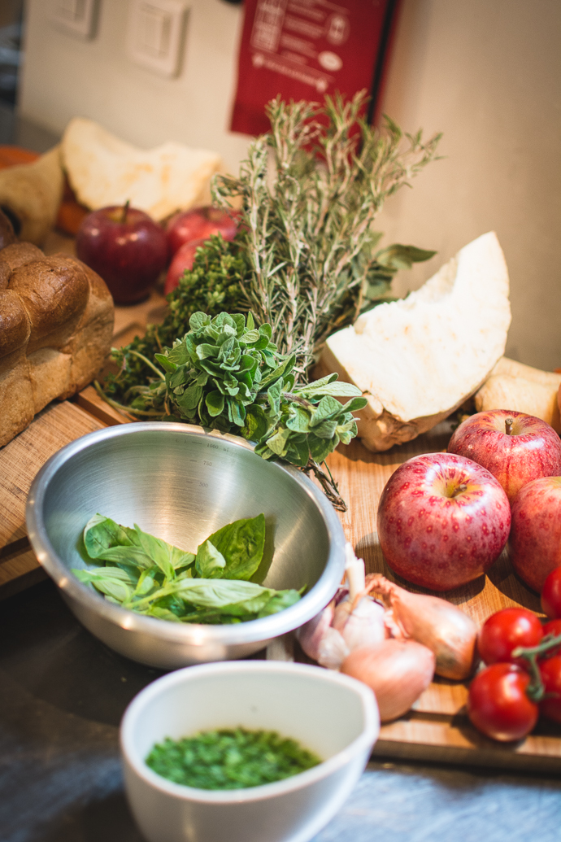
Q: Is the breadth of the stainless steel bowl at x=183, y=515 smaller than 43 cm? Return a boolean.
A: True
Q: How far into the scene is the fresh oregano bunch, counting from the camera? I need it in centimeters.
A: About 53 cm from the camera.
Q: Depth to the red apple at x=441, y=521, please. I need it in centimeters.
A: The red apple at x=441, y=521 sits about 52 cm away.
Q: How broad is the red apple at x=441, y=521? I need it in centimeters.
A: It's about 7 cm across.
